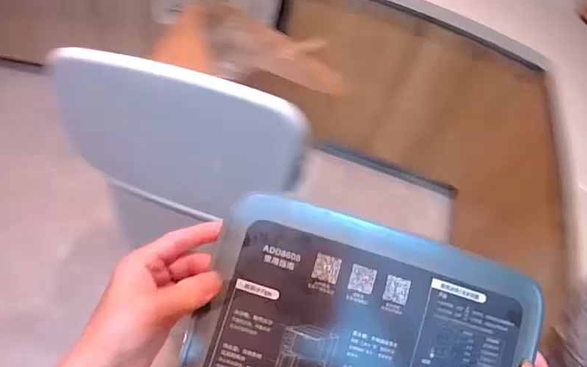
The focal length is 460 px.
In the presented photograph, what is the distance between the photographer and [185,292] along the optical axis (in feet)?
0.94

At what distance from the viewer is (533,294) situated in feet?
1.08

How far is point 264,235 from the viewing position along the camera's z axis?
328 mm

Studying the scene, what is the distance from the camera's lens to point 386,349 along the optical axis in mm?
308

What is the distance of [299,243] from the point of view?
327 millimetres

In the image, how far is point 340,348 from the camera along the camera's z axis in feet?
1.00

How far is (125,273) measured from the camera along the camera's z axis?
29.2cm

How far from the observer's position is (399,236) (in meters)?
0.34

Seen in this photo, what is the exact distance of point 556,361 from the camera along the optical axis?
661 mm
